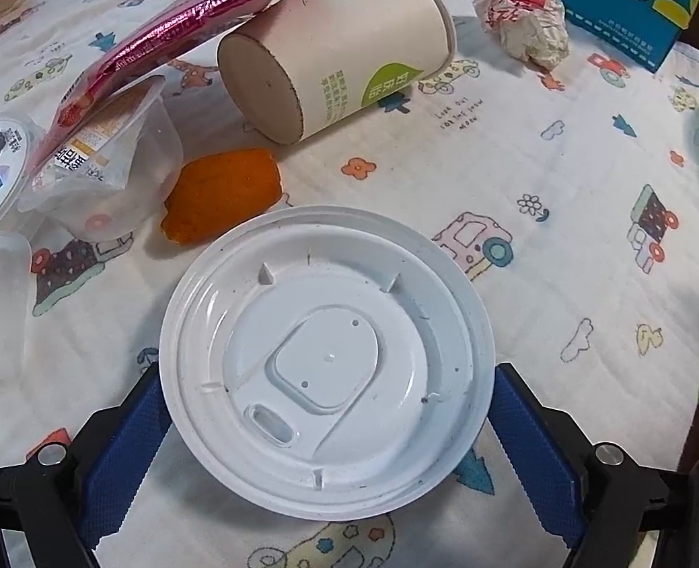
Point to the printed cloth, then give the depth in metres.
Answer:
[565, 196], 0.171 metres

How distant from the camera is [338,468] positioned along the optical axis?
10.1 cm

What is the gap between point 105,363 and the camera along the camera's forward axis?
121 millimetres

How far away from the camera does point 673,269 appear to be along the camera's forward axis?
0.521 feet

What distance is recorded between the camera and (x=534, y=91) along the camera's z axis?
20.6 cm

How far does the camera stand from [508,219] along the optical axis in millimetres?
163

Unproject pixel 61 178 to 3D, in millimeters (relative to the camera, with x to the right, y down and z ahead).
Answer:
(-99, -35, 115)

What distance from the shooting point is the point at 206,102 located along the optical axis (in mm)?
177

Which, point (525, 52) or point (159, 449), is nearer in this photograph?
point (159, 449)

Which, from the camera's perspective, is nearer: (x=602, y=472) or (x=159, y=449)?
(x=602, y=472)

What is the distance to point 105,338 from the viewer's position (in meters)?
0.125

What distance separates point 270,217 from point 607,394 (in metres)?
0.137

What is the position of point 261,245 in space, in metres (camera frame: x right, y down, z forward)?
(-0.026, -0.011, 0.123)

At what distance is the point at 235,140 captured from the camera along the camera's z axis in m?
0.168

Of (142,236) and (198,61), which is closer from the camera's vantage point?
(142,236)

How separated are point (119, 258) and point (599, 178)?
22.2 cm

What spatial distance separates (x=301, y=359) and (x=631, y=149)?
0.717 ft

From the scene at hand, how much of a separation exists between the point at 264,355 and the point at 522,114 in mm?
179
